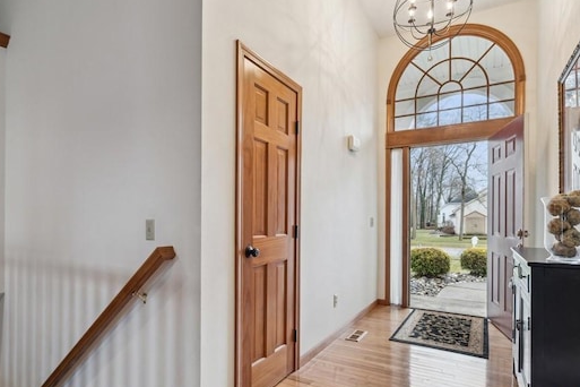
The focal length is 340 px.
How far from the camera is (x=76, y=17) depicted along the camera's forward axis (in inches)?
98.7

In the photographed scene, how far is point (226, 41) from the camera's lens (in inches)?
79.1

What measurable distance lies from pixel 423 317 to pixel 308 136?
2535mm

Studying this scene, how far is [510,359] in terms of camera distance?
2.76 m

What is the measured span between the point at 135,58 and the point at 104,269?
1334 millimetres

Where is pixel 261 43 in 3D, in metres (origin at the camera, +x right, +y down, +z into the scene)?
(-0.18, -0.99, 2.33)

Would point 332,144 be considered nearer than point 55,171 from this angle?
No

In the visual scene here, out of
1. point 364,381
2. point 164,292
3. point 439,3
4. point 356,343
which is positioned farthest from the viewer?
point 439,3

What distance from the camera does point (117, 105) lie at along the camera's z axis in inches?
87.1

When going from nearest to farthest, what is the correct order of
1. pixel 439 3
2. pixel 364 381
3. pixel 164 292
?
pixel 164 292 < pixel 364 381 < pixel 439 3

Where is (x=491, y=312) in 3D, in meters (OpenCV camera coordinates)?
(2.24, 1.33, 3.70)

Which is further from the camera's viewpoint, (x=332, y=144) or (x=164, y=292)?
(x=332, y=144)

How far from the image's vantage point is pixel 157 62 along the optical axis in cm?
201

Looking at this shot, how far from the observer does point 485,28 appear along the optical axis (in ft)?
13.1

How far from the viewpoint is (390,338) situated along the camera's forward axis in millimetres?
3224

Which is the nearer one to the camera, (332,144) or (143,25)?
(143,25)

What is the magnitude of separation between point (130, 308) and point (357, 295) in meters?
2.51

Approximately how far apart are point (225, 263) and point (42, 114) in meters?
1.98

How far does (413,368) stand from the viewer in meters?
2.62

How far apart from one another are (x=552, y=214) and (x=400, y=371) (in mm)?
1632

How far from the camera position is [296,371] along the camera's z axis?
102 inches

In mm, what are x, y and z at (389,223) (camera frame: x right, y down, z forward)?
(1312, 400, 4458)

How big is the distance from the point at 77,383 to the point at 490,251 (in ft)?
13.5
